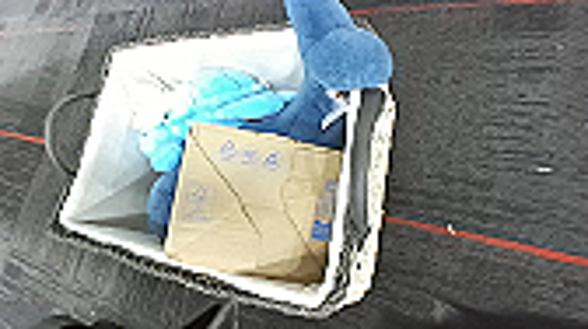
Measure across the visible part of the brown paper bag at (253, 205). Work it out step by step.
True span ≈ 13.6 cm
Edges: (242, 274), (265, 133)
Span in the image = √((265 − 242)² + (274 − 133)²) = 143 px
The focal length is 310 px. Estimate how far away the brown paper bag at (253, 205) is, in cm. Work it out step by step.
Depth = focal length × true span / span in the image = 310 × 13.6 / 143 = 29.5 cm
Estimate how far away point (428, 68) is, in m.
0.438
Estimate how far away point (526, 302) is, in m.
0.329
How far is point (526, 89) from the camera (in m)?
0.383
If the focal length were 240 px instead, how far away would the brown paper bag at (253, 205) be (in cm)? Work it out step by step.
Depth = focal length × true span / span in the image = 240 × 13.6 / 143 = 22.8 cm
